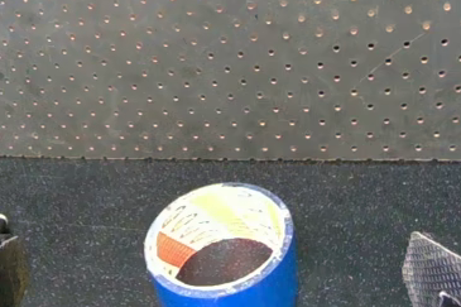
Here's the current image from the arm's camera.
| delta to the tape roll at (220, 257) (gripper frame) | right 0.0 inches, then down 6.2 inches, then forward 5.5 inches |
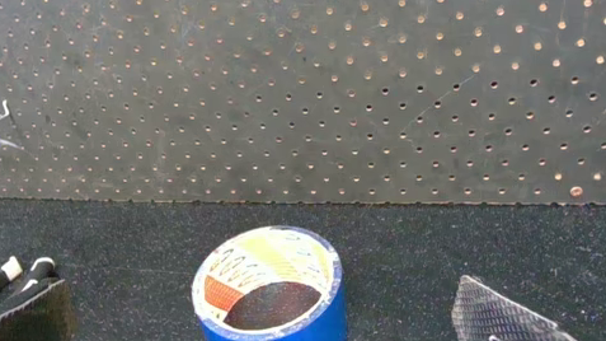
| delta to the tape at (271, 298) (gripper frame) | right 0.1 inches, then down 6.2 inches, then forward 5.6 inches |
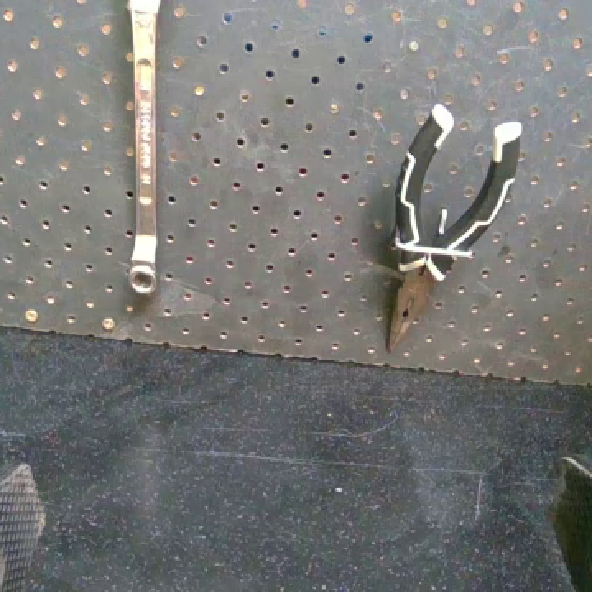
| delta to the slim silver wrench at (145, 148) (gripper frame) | left 3.8 inches, then up 0.5 inches, then forward 9.4 inches |
